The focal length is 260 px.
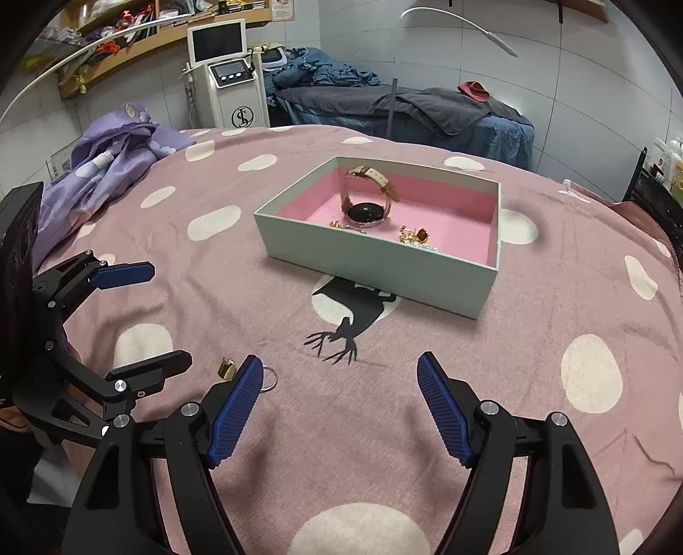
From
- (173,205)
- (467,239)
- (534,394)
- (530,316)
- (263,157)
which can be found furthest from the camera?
(263,157)

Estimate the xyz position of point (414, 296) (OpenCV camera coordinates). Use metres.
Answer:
(0.054, 0.006, 0.187)

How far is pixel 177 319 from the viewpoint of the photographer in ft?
0.61

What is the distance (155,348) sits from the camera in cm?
16.2

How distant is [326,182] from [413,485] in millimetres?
301

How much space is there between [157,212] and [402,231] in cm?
35.4

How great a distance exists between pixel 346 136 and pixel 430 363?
0.50m

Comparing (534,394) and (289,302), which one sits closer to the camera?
(534,394)

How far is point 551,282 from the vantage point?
18.0cm

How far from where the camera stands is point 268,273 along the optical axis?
0.23 metres

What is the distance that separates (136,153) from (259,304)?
1.887ft

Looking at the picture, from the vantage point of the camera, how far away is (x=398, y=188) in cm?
28.7

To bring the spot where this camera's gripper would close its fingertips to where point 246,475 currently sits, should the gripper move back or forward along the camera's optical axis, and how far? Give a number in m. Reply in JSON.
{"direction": "back", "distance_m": 0.019}

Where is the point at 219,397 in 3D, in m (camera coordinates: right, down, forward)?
(-0.044, 0.039, 0.081)

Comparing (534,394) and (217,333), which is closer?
(534,394)

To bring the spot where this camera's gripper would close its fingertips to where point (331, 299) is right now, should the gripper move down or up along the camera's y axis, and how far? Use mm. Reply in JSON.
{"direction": "up", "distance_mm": 27}

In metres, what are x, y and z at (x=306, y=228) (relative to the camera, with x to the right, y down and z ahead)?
(-0.027, -0.045, 0.194)

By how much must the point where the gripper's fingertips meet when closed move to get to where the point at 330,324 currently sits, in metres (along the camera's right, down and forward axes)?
(-0.009, -0.010, 0.056)

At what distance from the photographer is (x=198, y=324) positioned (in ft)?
0.61

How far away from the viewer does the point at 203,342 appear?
0.17m

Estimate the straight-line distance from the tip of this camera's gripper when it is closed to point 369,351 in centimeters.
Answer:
4.0

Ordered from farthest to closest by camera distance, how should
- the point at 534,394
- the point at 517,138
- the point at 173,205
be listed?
1. the point at 517,138
2. the point at 173,205
3. the point at 534,394

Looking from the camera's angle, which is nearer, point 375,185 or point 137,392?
point 137,392

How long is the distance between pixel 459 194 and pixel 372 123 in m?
0.84

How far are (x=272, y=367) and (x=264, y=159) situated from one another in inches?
15.28

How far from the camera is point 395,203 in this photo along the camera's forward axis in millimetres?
289

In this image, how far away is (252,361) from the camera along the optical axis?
4.24 inches
